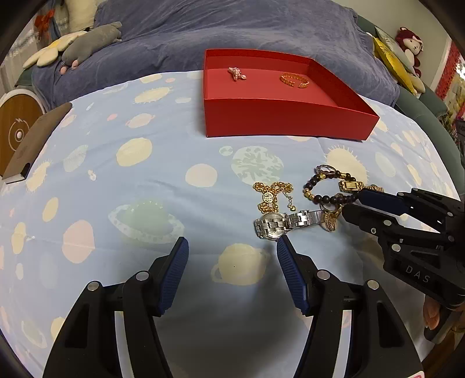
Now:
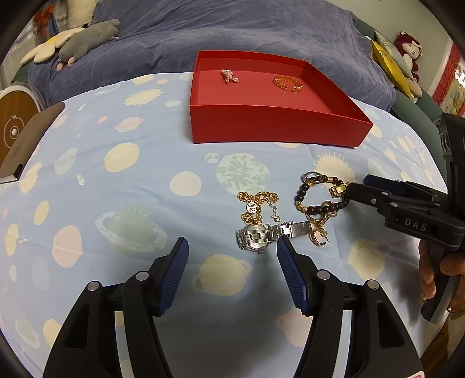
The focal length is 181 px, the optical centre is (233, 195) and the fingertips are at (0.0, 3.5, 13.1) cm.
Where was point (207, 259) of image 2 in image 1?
[225, 249]
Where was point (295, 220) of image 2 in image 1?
[311, 209]
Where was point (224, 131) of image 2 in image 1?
[237, 124]
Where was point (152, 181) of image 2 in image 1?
[166, 174]
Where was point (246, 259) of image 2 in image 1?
[265, 248]
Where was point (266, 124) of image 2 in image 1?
[278, 117]
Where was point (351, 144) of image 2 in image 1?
[358, 137]
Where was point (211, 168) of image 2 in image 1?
[226, 160]
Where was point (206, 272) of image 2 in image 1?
[226, 261]
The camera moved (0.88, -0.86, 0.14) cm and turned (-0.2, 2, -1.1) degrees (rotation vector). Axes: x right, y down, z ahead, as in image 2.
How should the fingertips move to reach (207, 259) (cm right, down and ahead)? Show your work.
In image 1: (225, 249)
Lens distortion: too large to triangulate
Depth ≈ 12.9 cm
Right of the camera ≈ -2.0 cm
Down from the camera ≈ 4.8 cm
From the fingertips = (right, down, depth) − fingertips = (-2.0, 4.8, 12.9) − (0.0, 3.5, 13.1) = (-2.0, 1.3, -0.2) cm
Between the fingers? maybe
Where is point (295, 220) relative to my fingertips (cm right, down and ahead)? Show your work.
In image 1: (311, 209)
Lens distortion: small
Without the rotation = (311, 209) rotated by (0.2, -2, 1.1) degrees = (303, 210)
Shift in y = 210 − 220 = -10 px
Pixels from centre = 210 − 195 = 15 px
Depth = (focal length × move down − pixels from centre × move ahead) / shift = (181 × (-0.86) − 15 × 0.14) / (-10) = (-155.66 − 2.1) / (-10) = -157.76 / (-10) = 15.8 cm
Right of the camera ≈ 5.7 cm
Down from the camera ≈ 2.3 cm
From the fingertips = (right, down, depth) − fingertips = (5.7, 2.3, 15.8) − (0.0, 3.5, 13.1) = (5.7, -1.2, 2.7) cm
Between the fingers? no
